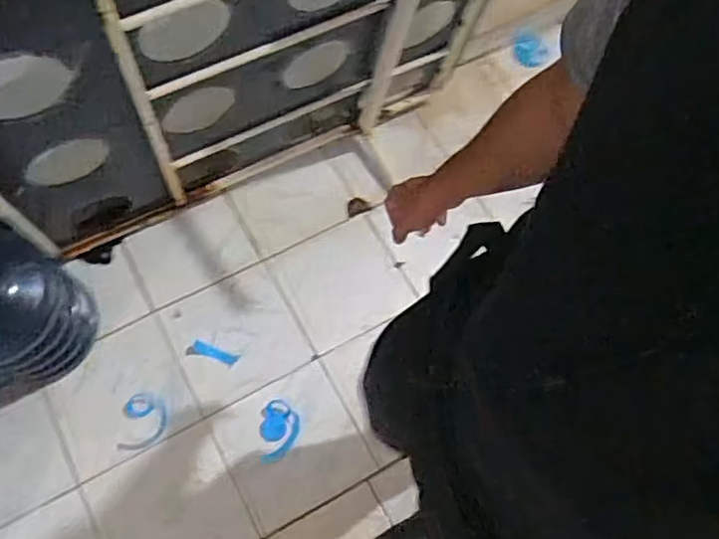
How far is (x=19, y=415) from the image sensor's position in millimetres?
1403

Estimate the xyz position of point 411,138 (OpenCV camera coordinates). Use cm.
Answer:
(14.7, -36.7, 179.7)

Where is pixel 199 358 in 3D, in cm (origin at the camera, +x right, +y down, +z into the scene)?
(-37.5, 20.9, 150.5)

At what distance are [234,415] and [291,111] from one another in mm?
712

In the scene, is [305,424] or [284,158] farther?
[284,158]

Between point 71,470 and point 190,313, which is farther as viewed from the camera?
point 190,313

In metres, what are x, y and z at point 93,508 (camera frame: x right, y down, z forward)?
(-0.563, 0.506, 1.353)

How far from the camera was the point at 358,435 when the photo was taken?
144.6 cm

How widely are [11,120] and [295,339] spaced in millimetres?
766

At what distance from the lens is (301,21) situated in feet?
3.895

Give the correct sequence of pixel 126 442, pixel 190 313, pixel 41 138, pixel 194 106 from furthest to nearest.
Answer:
pixel 190 313
pixel 126 442
pixel 194 106
pixel 41 138

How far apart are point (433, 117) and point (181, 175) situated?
0.732m

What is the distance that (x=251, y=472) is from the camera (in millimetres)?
1407

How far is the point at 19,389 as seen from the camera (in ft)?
4.627

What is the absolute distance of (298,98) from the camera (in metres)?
1.471

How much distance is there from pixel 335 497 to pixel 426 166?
0.921 m

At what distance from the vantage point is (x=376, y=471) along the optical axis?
1.420m

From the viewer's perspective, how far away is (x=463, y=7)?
147.3 cm

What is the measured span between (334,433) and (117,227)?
722 millimetres

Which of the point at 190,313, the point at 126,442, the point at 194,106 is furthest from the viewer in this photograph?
the point at 190,313

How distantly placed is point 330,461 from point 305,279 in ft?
1.477

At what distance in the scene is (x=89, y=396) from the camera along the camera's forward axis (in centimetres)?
143.1

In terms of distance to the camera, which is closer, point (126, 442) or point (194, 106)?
point (194, 106)
